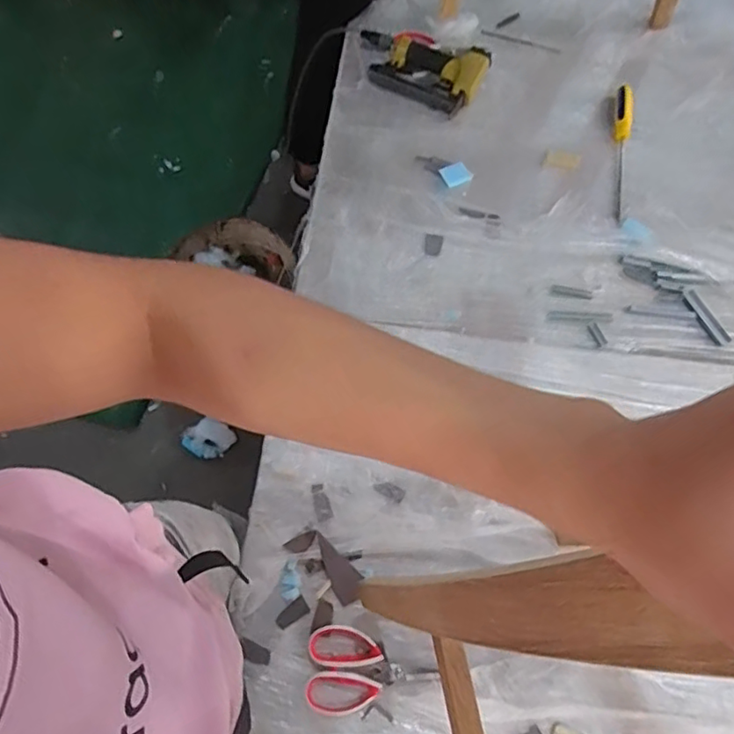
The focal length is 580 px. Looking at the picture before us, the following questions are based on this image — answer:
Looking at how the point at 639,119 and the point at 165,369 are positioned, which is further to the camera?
the point at 639,119

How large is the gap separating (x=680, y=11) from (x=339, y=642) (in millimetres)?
1313

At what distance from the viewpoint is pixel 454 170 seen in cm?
100.9

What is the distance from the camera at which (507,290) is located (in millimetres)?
915

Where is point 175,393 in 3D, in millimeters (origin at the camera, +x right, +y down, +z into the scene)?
(-92, 13, 279)

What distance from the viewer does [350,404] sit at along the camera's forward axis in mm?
250

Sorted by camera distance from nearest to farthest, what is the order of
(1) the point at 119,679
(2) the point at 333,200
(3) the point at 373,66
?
(1) the point at 119,679 < (2) the point at 333,200 < (3) the point at 373,66

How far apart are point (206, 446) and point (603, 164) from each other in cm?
105.6

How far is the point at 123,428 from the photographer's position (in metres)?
1.426

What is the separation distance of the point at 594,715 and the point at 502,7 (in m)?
1.233

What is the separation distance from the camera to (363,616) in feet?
2.442

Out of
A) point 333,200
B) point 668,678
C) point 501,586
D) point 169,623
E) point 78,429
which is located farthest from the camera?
point 78,429

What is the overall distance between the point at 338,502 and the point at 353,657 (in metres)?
0.195

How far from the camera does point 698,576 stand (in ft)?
0.480

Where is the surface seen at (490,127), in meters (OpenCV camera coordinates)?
(0.221, -0.426, 1.045)

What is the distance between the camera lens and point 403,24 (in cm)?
116.7

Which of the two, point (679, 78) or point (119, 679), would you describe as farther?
point (679, 78)

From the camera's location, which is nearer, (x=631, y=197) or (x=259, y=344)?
(x=259, y=344)

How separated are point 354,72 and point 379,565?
87.0 centimetres

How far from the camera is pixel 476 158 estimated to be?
1025 millimetres

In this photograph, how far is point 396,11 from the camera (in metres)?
1.160

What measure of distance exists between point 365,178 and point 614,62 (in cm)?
55.1

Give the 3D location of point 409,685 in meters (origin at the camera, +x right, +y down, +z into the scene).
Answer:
(0.053, 0.399, 0.713)
